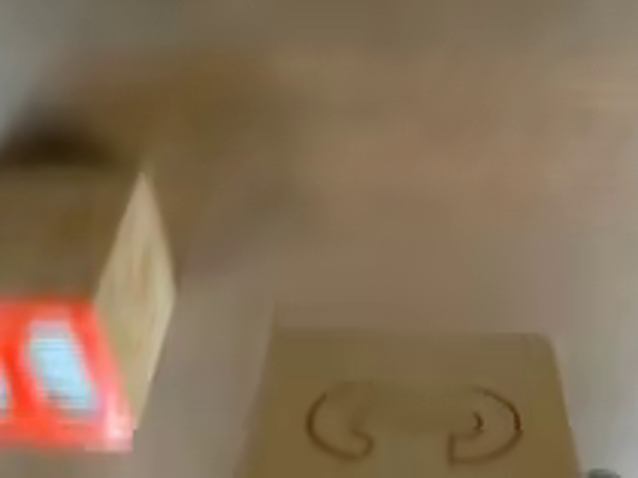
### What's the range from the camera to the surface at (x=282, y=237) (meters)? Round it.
0.16 m

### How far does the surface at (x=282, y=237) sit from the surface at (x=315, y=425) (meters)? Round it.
0.08 m

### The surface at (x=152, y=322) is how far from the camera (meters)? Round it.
0.16 m

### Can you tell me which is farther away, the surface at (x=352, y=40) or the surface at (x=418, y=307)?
The surface at (x=418, y=307)

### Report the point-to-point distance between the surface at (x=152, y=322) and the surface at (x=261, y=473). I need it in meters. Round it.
0.08 m

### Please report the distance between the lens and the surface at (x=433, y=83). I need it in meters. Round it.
0.14 m

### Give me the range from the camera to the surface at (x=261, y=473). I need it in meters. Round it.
0.08 m

